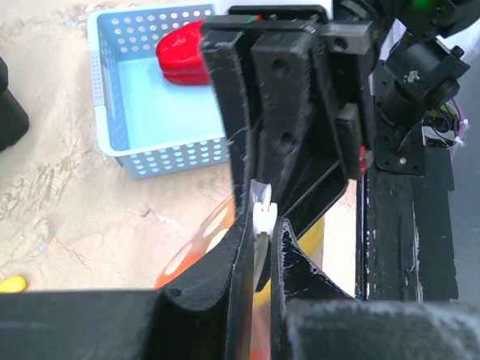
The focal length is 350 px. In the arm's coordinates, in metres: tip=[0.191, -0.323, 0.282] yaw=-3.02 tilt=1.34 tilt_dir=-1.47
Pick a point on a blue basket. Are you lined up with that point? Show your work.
Blue basket: at (159, 126)
Going straight down, the gripper lands at: (248, 306)
Gap right in the image: about -0.129 m
Gap up in the image: about 0.218 m
Image right, in the arm's axes = (cos(yaw), sin(yaw)) = (cos(-3.02), sin(-3.02)) = (-0.993, -0.121)
Image up, in the arm's axes = (-sin(yaw), cos(yaw)) = (0.121, -0.993)
Move = gap right * image right + gap up * image up = -0.129 * (-0.993, -0.121) + 0.218 * (0.121, -0.993) = (0.154, -0.201) m
New position = tip + move = (0.191, -0.323) + (0.154, -0.201) = (0.345, -0.524) m
Length of the move = sqrt(0.154^2 + (-0.201)^2) = 0.253 m
Lined up (within 0.02 m)? 0.253 >= 0.02, so no
